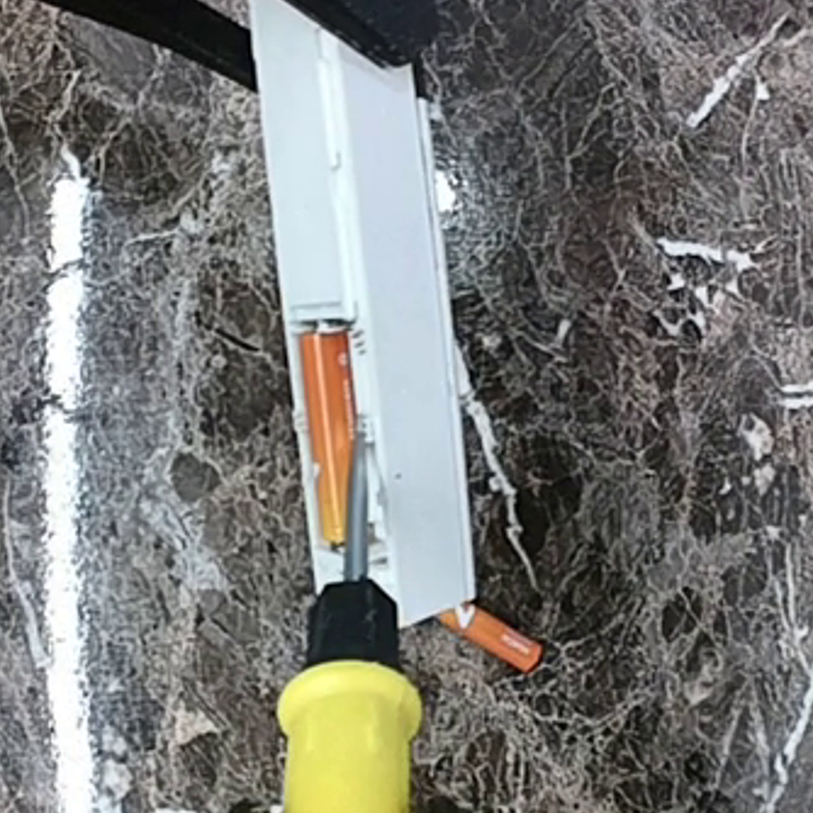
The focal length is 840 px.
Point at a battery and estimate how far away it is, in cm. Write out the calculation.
Position in the image: (327, 346)
Opposite edges: (323, 327), (340, 545)
Size in pixels = √((340 − 323)² + (545 − 327)²) = 219 px
Actual size ≈ 4.4 cm
Depth = focal length × actual size / size in pixels = 840 × 4.4 / 219 = 16.9 cm
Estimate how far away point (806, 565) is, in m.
0.269
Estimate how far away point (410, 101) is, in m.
0.149
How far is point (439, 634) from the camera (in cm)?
26.9
